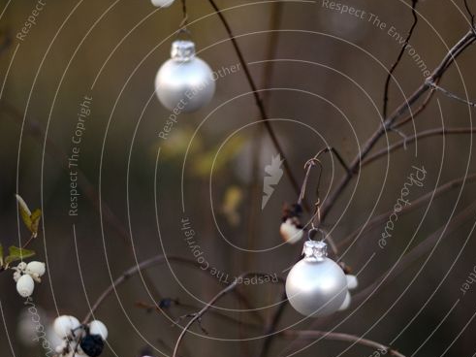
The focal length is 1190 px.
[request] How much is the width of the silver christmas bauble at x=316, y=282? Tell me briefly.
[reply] Close to 0.9 inches.
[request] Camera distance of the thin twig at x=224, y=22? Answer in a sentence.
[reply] It's about 17.9 inches away.
